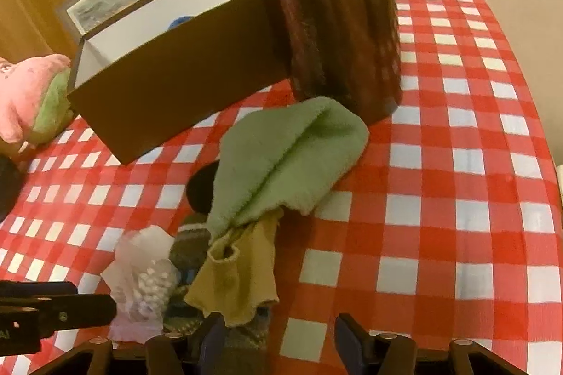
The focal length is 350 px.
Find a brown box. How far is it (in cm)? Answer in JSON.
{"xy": [170, 91], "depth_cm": 32.6}
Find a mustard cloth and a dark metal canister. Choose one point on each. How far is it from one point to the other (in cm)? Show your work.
Mustard cloth: pixel (239, 279), depth: about 20.5 cm
Dark metal canister: pixel (336, 26), depth: about 22.0 cm
Gap across the image: about 19.4 cm
Depth gap = 22.0 - 20.5 = 1.5 cm
Total distance = sqrt(gap across the image^2 + depth gap^2) = sqrt(19.4^2 + 1.5^2) = 19.5 cm
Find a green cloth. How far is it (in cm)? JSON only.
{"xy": [290, 160], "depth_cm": 24.4}
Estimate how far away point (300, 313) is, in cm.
23.3
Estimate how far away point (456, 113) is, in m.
0.28
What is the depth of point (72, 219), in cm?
35.7
